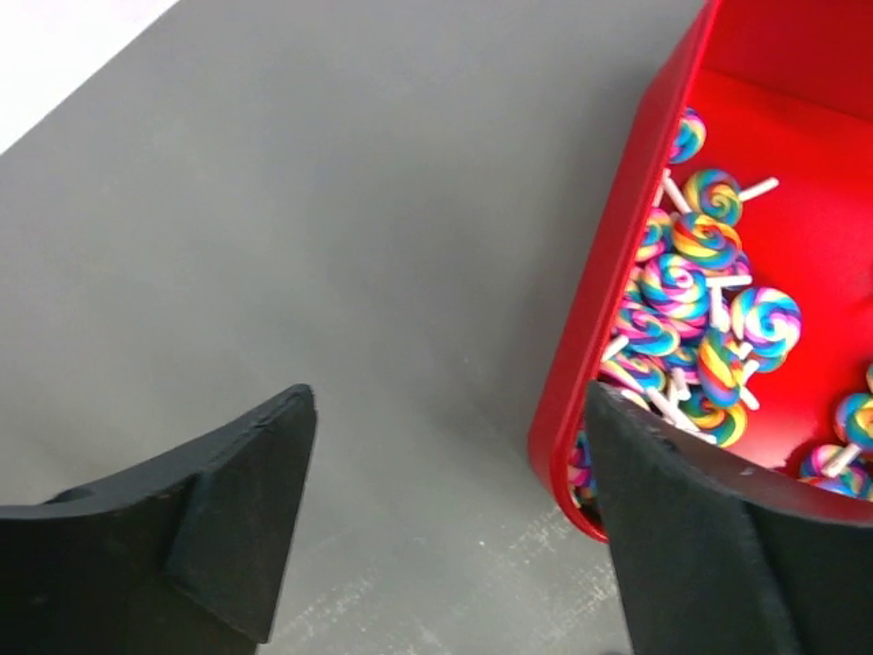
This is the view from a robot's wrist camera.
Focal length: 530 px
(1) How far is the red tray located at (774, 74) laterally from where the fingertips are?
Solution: Right by 0.129 meters.
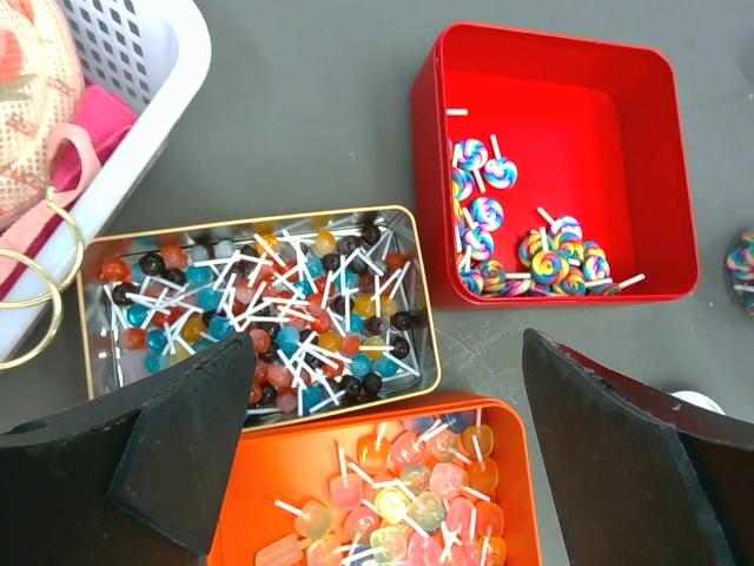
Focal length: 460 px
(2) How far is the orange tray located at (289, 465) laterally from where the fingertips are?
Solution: Left by 0.061 meters.
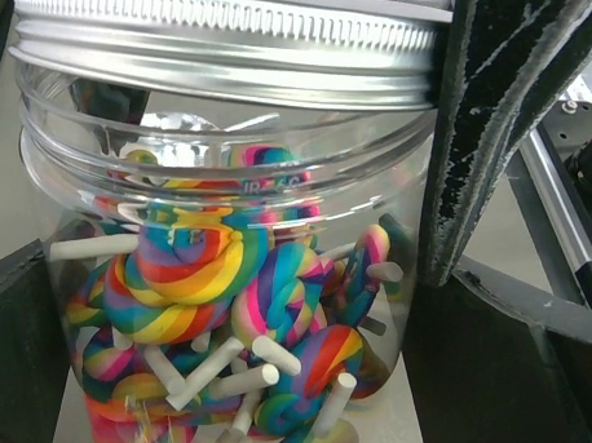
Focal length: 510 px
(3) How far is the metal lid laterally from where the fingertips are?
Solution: Left by 0.006 meters.
